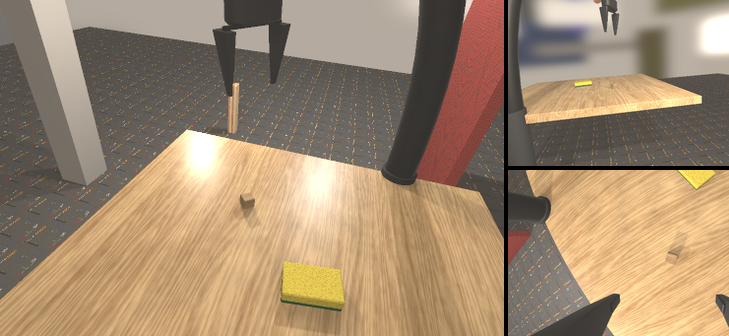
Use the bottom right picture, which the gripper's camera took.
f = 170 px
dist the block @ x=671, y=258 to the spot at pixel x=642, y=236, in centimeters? The block @ x=671, y=258 and the spot at pixel x=642, y=236 sit about 9.6 cm from each other.
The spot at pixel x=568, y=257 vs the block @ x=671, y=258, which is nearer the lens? Comparing how far the spot at pixel x=568, y=257 and the block @ x=671, y=258 are from the camera, the nearer is the block @ x=671, y=258.
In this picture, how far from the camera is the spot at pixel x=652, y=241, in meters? Along the camera's viewing axis, the spot at pixel x=652, y=241 is 0.424 m out.
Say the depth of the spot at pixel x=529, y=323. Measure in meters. From where the picture was taken, the spot at pixel x=529, y=323 is about 1.733 m away.
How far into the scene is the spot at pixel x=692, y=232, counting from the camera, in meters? The range from the camera to the spot at pixel x=692, y=232 is 0.389 m.
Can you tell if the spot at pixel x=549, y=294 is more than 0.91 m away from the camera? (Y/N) Y
